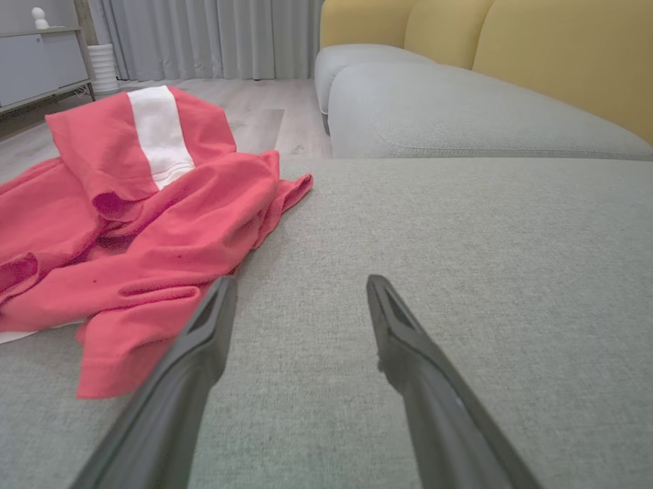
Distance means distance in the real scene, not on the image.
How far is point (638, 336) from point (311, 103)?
2.500 meters.
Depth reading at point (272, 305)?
0.191 meters.
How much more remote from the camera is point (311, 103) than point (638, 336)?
2.247 meters.
